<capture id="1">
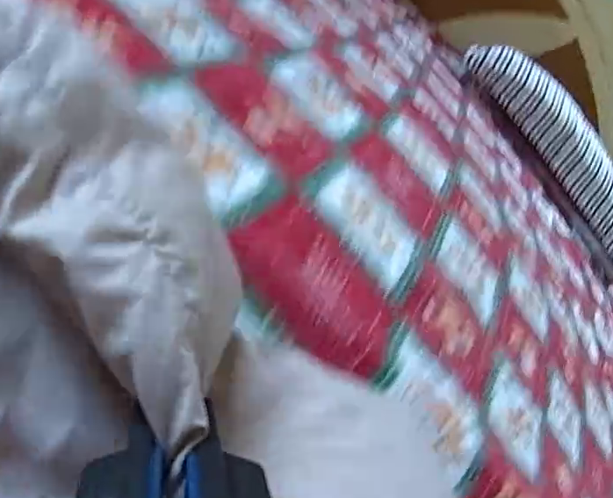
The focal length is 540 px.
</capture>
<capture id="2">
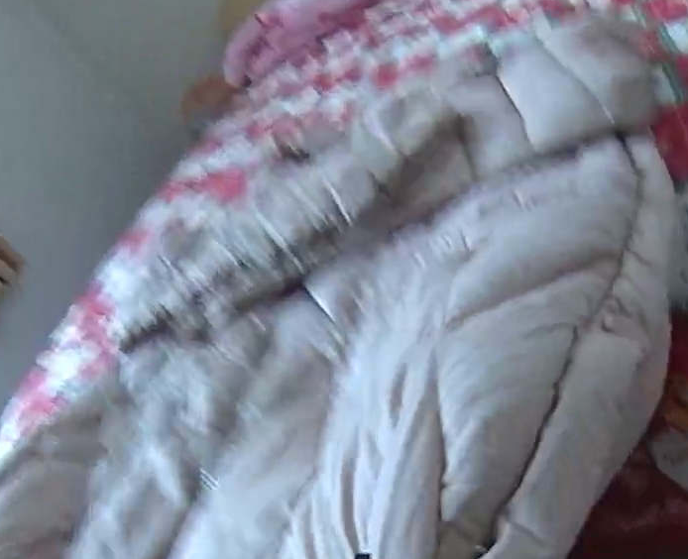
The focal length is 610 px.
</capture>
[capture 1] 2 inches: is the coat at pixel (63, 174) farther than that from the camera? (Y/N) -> Y.
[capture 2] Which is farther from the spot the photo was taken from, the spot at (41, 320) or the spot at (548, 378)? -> The spot at (41, 320).
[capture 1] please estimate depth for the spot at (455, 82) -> 40.2 inches.
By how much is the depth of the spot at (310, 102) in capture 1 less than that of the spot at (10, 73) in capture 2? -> 65.1 inches.
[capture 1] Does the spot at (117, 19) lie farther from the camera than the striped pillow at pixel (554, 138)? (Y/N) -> N.
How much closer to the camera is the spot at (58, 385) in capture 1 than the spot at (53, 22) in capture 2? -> 84.5 inches.
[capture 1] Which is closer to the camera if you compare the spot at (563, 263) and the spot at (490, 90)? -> The spot at (563, 263).
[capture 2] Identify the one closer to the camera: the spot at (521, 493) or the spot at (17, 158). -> The spot at (521, 493).
